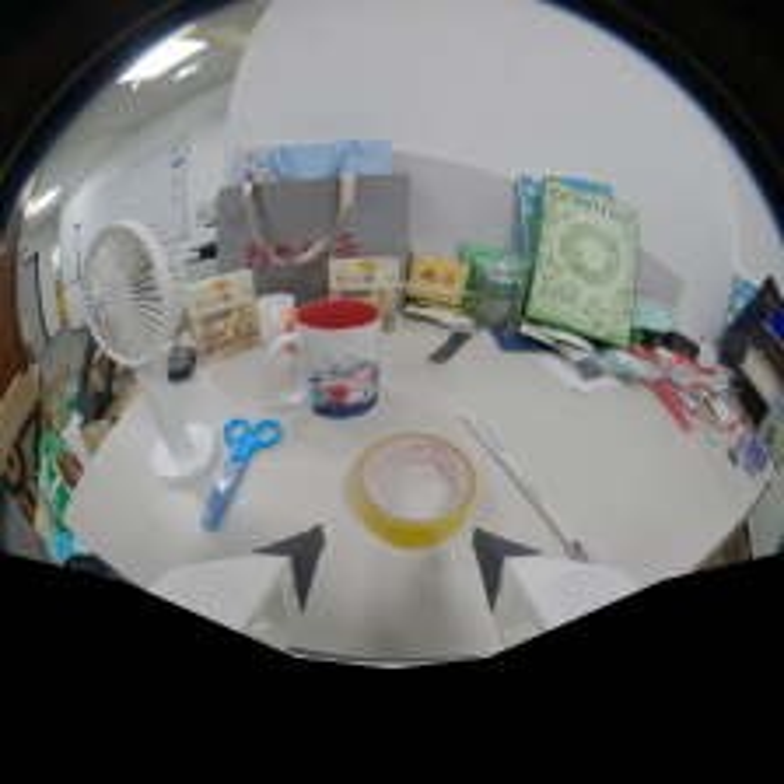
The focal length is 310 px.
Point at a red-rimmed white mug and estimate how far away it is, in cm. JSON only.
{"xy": [334, 355], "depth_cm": 25.6}
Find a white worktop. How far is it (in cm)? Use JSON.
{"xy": [579, 446], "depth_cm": 27.3}
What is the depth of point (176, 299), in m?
0.147
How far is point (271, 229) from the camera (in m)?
0.377
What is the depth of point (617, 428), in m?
0.295
